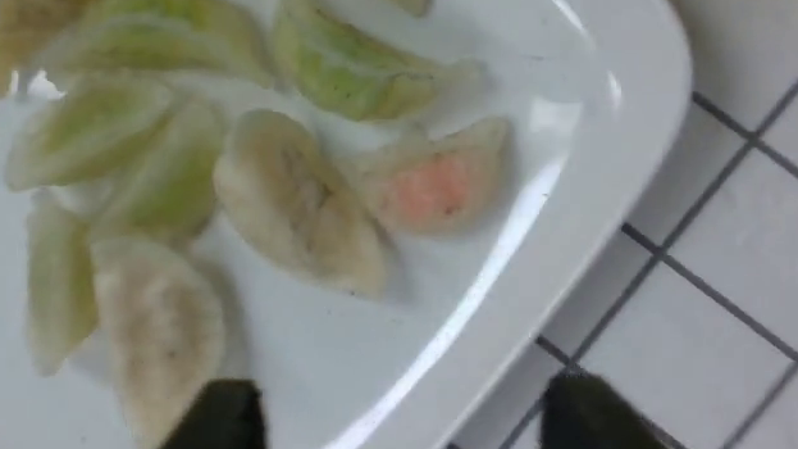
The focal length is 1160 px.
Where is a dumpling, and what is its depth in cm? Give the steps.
Location: (291, 204)
Edges: (234, 127), (352, 291)
Apparent span = √((352 - 234)² + (291 - 127)²) = 202 px
Actual span ≈ 5.7 cm
Distance = focal length · actual span / apparent span = 1160 · 5.7 / 202 = 32.7 cm
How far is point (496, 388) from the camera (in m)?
0.329
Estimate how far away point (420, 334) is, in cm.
33.3
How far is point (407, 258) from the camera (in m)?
0.330
